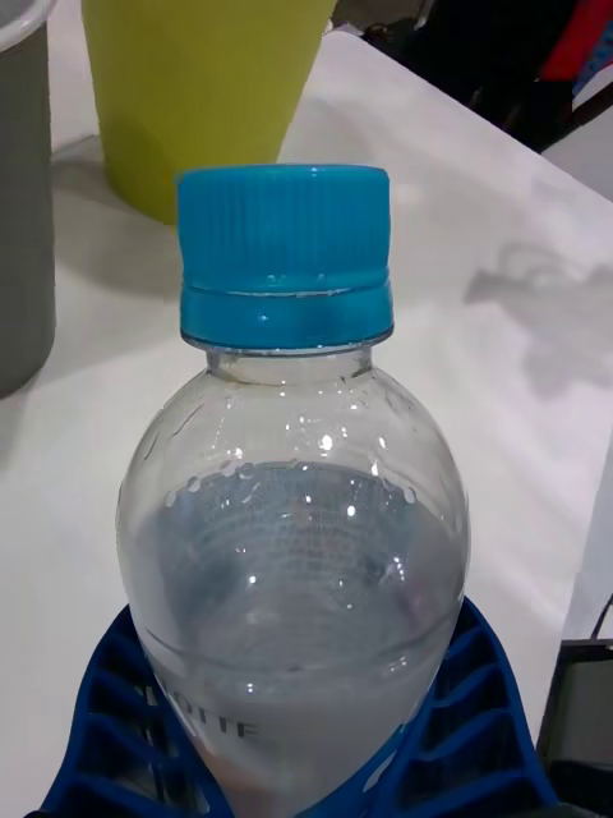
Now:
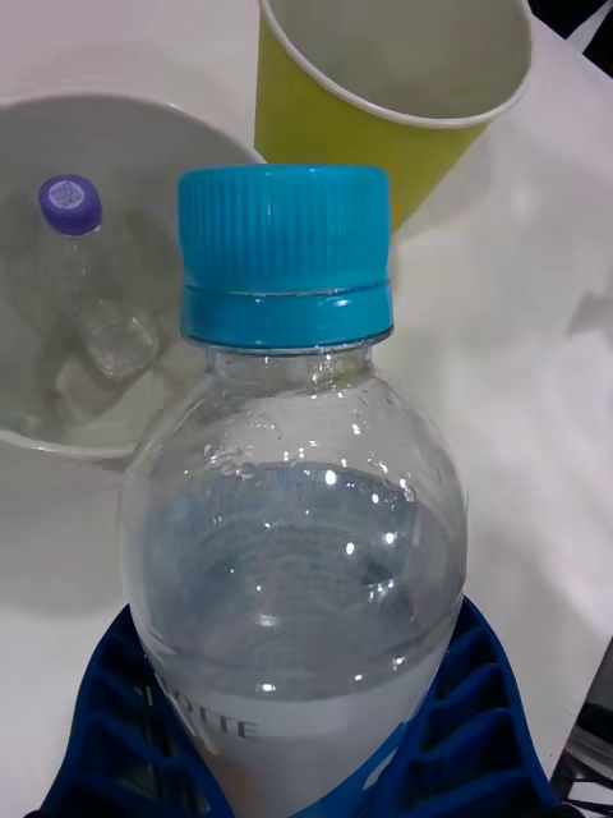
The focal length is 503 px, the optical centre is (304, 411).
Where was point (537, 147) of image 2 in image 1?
[413, 152]
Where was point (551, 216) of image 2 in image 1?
[433, 205]
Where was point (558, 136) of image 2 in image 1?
[433, 146]
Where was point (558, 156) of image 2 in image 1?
[435, 161]
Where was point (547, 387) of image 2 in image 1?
[447, 351]
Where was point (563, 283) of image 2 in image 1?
[453, 259]
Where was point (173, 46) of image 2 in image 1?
hidden
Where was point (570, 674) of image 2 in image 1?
[518, 683]
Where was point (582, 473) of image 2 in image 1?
[499, 438]
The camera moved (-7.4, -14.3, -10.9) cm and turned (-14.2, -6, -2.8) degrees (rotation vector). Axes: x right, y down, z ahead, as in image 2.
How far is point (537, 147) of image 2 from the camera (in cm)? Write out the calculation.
Same point in image 1: (413, 152)
Lens distortion: small
With the camera's turn undone = (413, 152) rotated by (14.2, 6, 2.8) degrees = (515, -38)
Shift in y = -38 - 147 = -185 px
Pixels from centre = -38 - 411 = -449 px
Depth = (focal length × move down - pixels from centre × move ahead) / shift = (503 × (-14.3) - (-449) × (-10.9)) / (-185) = (-7192.9 - 4894.1) / (-185) = -12087 / (-185) = 65.3 cm
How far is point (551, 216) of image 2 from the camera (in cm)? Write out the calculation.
Same point in image 1: (433, 205)
Lens distortion: small
With the camera's turn undone = (433, 205) rotated by (14.2, 6, 2.8) degrees = (531, 37)
Shift in y = 37 - 216 = -179 px
Pixels from centre = 37 - 411 = -374 px
Depth = (focal length × move down - pixels from centre × move ahead) / shift = (503 × (-14.3) - (-374) × (-10.9)) / (-179) = (-7192.9 - 4076.6) / (-179) = -11269.5 / (-179) = 63.0 cm
